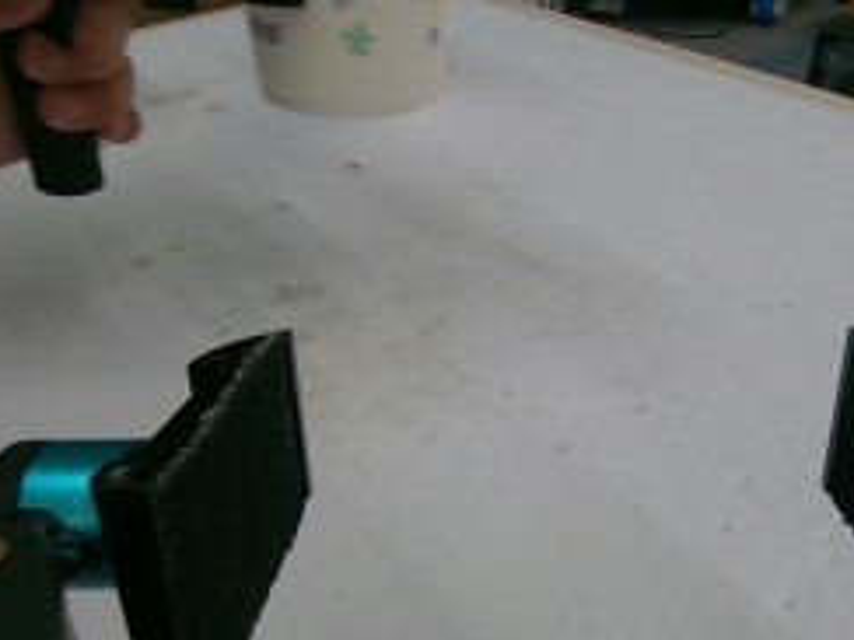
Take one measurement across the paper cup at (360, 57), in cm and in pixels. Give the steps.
Real span ≈ 10.6 cm
Edge pixels: (257, 57), (442, 57)
Span in pixels = 442 - 257 = 185 px
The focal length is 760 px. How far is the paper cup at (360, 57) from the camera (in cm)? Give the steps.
Depth = focal length × real span / span in pixels = 760 × 10.6 / 185 = 43.5 cm
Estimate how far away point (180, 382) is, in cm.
26.5
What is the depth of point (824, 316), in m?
0.286
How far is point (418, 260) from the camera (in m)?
0.321
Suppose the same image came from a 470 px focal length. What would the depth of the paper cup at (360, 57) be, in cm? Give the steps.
Depth = focal length × real span / span in pixels = 470 × 10.6 / 185 = 26.9 cm
